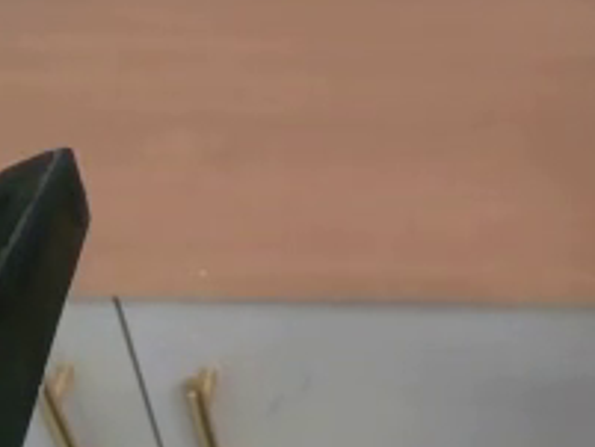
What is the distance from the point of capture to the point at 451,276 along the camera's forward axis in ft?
1.445

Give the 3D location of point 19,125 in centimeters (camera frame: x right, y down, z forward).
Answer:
(-15.3, -5.5, 54.8)

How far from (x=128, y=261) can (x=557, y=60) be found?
27.7 centimetres

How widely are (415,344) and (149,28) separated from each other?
0.269 metres

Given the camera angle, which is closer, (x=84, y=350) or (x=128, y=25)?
(x=84, y=350)

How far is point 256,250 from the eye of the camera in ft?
1.508

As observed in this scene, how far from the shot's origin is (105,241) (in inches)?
18.58

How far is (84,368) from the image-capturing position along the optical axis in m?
0.528

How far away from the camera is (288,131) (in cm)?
52.6

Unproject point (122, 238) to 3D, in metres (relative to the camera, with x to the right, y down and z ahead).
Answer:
(-0.084, 0.007, 0.474)

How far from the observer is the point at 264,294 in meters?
0.452

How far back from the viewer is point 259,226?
18.57 inches

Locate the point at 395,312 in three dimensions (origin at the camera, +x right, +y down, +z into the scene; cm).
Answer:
(4.8, 4.3, 46.9)

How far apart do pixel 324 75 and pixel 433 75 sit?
64mm

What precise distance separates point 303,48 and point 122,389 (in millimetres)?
225

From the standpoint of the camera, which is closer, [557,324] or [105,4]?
[557,324]

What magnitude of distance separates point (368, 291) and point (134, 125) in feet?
0.580

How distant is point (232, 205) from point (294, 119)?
0.251ft

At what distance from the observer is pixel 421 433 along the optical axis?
1.820 ft

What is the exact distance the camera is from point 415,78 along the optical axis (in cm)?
55.6
